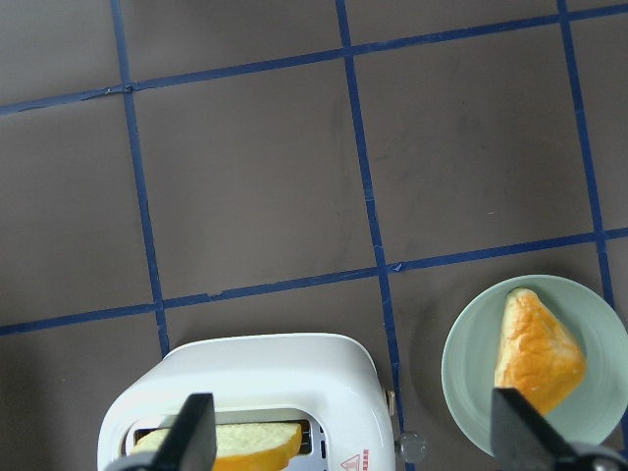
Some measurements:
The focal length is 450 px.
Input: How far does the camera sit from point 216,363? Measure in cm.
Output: approximately 39.5 centimeters
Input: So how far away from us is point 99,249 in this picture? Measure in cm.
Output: approximately 49.8 centimeters
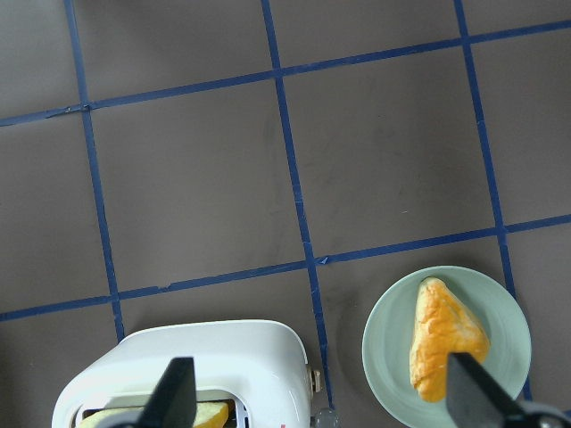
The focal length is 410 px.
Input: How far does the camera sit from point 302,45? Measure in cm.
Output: approximately 51.6 centimeters
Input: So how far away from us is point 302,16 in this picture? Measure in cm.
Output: approximately 51.7 centimeters
